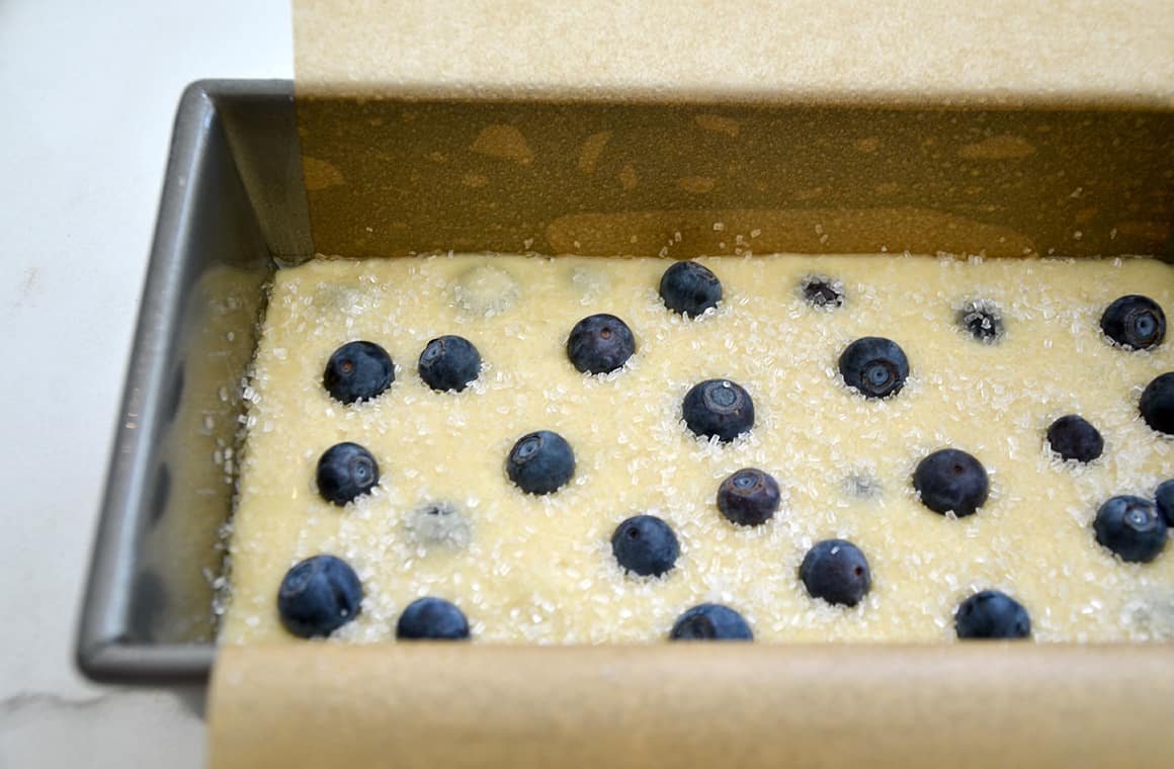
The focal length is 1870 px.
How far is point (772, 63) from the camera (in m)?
0.335
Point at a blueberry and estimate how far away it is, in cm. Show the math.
Position in the image: (320, 597)
Endpoints: (281, 623), (353, 571)
Apparent size = sqrt((353 - 281)^2 + (623 - 571)^2) = 89 px
True size: about 1.4 cm
Depth = focal length * true size / apparent size = 1870 * 1.4 / 89 = 29.4 cm
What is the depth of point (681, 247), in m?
0.346
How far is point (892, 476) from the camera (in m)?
0.316
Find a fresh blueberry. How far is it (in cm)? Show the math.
Position in the image: (951, 483)
Endpoints: (915, 470), (986, 495)
Apparent size = sqrt((986 - 915)^2 + (495 - 470)^2) = 75 px
True size: about 1.3 cm
Depth = focal length * true size / apparent size = 1870 * 1.3 / 75 = 32.4 cm
